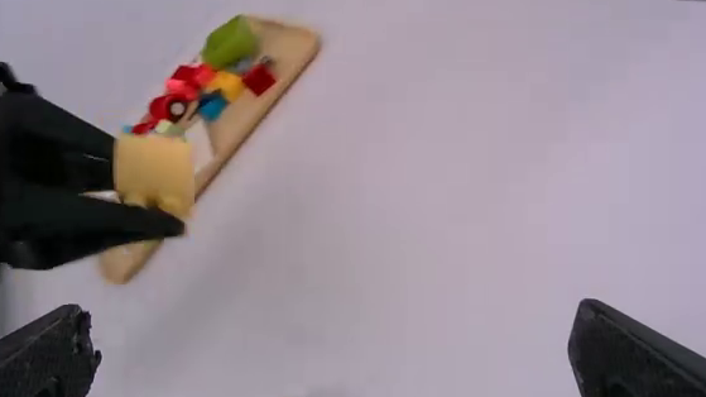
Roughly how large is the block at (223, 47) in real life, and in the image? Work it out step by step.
Physical span ≈ 7.6 cm
Opposite edges: (203, 59), (252, 31)
Span in pixels = sqrt((252 - 203)^2 + (59 - 31)^2) = 56 px
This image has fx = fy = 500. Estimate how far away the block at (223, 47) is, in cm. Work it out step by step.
Distance = focal length * physical span / span in pixels = 500 * 7.6 / 56 = 67.9 cm
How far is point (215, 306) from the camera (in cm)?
44.0
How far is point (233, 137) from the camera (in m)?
0.57
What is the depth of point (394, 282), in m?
0.35
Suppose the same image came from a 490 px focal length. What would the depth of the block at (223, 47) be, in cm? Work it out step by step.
Distance = focal length * physical span / span in pixels = 490 * 7.6 / 56 = 66.5 cm
